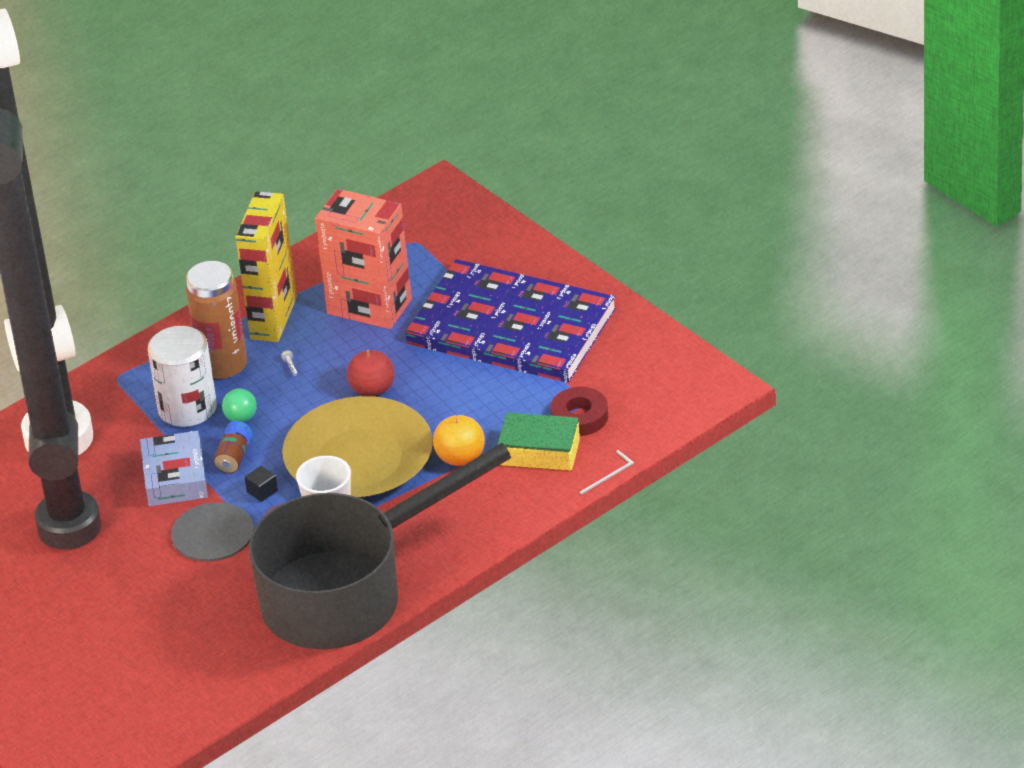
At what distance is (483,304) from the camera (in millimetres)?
5188

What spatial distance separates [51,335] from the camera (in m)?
4.75

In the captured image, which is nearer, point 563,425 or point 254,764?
point 563,425

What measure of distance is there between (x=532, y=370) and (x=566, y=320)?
0.09 m

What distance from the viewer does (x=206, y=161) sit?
6573 millimetres

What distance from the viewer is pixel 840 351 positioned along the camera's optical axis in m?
6.12

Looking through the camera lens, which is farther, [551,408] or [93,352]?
[93,352]

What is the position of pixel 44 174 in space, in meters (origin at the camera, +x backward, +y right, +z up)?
(-6.576, -0.755, 0.338)

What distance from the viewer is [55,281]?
6.37m

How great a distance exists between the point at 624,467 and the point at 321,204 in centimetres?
161.4

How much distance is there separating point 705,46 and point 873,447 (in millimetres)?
1024

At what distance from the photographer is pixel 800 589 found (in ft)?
18.83

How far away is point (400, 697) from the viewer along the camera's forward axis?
563.3cm

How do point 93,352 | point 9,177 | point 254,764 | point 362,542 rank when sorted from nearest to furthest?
point 9,177 → point 362,542 → point 254,764 → point 93,352

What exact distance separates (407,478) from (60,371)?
44.7 centimetres

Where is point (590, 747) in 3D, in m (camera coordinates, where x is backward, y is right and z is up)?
(-5.537, 0.107, -0.494)

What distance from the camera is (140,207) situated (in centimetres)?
649.4
